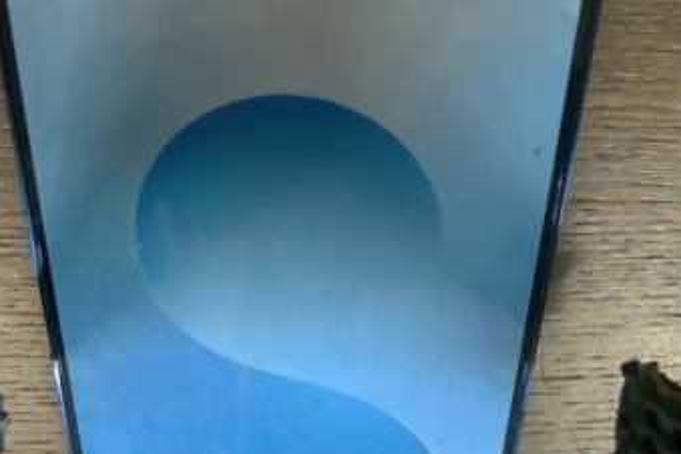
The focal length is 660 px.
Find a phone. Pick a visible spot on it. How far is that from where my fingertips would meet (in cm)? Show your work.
Where the fingertips would meet: pixel (313, 401), depth ≈ 9.5 cm
Phone: pixel (294, 29), depth ≈ 8.3 cm
Ahead = object depth − fingertip depth = 8.3 − 9.5 = -1.2 cm
Right of the fingertips ≈ -0.2 cm
Down from the fingertips ≈ -5.2 cm
Straight-line distance = √(ahead² + right² + down²) = √((-1.2)² + (-0.2)² + (-5.2)²) = 5.3 cm
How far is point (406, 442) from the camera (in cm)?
10.9
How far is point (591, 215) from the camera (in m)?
0.101
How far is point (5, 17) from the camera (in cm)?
8.5
